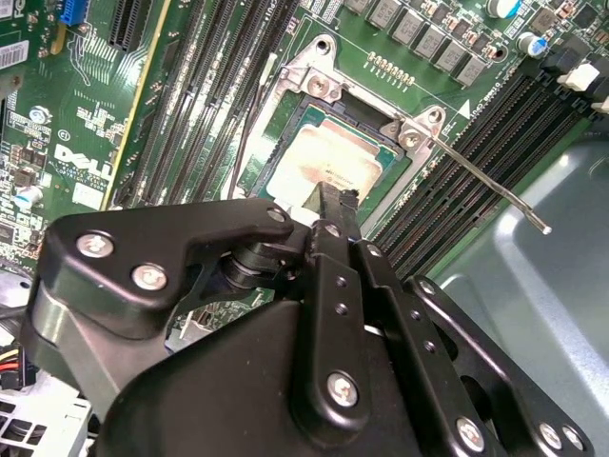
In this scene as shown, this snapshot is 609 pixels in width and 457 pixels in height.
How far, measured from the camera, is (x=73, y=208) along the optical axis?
0.188 metres

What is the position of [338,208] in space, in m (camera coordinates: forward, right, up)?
(0.147, 0.014, 0.007)

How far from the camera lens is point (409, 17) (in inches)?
5.23

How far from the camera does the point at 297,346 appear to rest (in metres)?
0.074

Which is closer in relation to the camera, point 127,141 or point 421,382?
point 421,382

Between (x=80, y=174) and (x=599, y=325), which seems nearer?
(x=599, y=325)

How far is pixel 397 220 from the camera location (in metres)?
0.188

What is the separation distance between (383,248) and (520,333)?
0.073m

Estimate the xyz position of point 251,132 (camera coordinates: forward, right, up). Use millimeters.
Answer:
(164, -22, 41)

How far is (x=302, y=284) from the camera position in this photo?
98 mm

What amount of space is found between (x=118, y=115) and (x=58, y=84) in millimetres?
25

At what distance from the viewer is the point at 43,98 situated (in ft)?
0.514

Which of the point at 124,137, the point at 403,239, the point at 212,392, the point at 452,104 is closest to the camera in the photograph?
the point at 212,392

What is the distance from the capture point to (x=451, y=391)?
0.245ft

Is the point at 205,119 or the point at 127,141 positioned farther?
the point at 205,119

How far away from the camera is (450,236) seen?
0.195 metres

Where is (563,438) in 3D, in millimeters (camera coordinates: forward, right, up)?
(82, 57, -47)

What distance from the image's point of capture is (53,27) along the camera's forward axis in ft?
0.420

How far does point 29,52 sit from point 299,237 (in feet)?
0.352

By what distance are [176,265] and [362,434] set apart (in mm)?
46

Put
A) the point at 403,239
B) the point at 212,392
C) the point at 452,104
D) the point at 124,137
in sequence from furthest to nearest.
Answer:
1. the point at 403,239
2. the point at 452,104
3. the point at 124,137
4. the point at 212,392

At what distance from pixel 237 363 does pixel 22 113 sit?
162 mm

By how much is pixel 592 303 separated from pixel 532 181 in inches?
2.56
